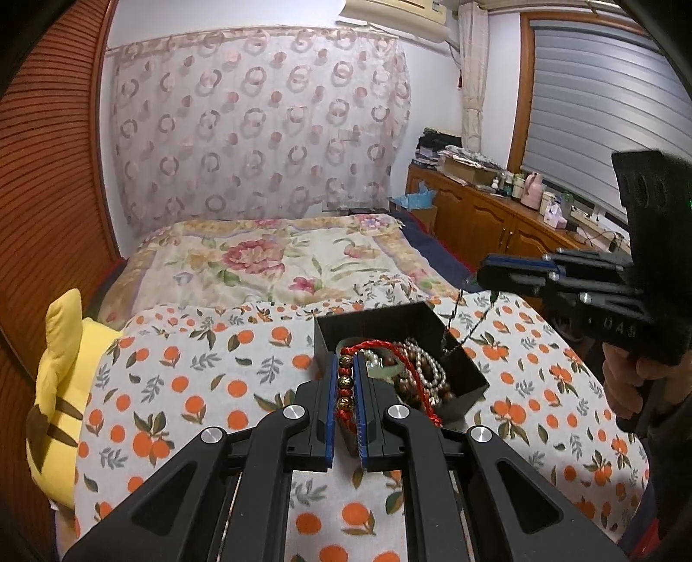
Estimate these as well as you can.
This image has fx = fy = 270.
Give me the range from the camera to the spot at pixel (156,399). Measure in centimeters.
21.1

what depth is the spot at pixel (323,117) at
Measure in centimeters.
166.1

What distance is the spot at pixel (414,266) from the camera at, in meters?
1.032

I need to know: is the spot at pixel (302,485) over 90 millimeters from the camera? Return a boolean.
True

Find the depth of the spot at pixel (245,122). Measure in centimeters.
150.2

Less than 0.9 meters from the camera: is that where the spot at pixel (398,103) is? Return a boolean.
False

